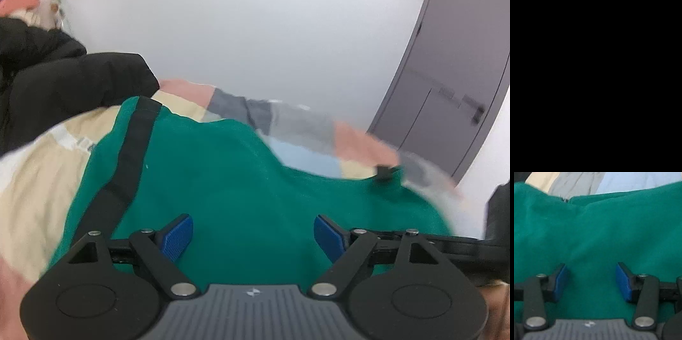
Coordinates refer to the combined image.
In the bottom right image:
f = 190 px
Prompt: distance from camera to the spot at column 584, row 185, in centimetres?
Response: 37.9 centimetres

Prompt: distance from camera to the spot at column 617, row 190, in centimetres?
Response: 31.8 centimetres

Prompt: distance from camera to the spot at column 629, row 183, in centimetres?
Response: 31.9 centimetres

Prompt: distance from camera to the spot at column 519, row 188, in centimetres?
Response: 25.8 centimetres

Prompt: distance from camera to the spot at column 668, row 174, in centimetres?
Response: 29.3 centimetres

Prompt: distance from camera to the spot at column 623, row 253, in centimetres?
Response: 14.9 centimetres

